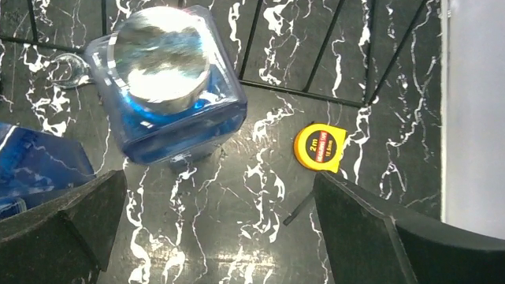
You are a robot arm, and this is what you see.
1. How far is the blue bottle at (163,76) from me, looking through this camera? (in millimeters) Leave out the unit.
113
2. will need to grip the yellow tape measure at (319,140), how wide is it
(in millimeters) Leave out the unit.
60
3. Find the depth of the yellow tape measure at (319,140). (in millimeters) Leave out the unit.
413
